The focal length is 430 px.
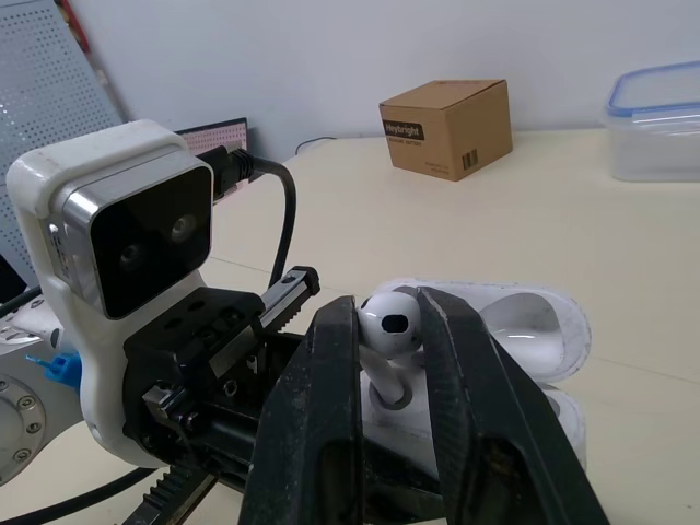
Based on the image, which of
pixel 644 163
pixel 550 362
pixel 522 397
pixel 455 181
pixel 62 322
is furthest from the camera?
pixel 455 181

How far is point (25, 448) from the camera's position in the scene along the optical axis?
172 mm

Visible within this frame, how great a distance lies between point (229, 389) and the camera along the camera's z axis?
0.136 meters

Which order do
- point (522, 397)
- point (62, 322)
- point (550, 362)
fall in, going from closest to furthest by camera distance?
point (522, 397)
point (550, 362)
point (62, 322)

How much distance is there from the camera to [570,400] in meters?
0.090

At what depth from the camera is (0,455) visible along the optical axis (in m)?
0.166

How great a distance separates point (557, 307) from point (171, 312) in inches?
4.70

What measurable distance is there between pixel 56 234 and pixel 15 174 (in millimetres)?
17

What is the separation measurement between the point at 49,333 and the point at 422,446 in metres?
0.148

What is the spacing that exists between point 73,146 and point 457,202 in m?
0.424

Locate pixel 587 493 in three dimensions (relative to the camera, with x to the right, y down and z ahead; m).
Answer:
(0.030, 0.029, 0.053)

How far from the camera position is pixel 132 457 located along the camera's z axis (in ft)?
0.468

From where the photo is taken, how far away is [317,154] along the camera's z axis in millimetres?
789

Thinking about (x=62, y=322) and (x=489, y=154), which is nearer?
(x=62, y=322)

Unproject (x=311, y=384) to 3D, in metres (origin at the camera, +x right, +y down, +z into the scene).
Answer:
(-0.006, 0.019, 0.066)

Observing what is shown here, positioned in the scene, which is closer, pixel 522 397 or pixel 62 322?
pixel 522 397

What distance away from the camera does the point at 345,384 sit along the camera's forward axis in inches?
2.56

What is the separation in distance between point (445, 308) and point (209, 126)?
107.6cm

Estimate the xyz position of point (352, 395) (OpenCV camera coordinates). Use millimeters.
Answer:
(0, 19, 63)

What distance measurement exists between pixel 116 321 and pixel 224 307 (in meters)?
0.033

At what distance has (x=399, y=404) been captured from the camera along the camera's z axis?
0.097 m

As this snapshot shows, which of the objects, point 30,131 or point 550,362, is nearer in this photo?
point 550,362

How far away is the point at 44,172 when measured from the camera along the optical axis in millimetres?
102
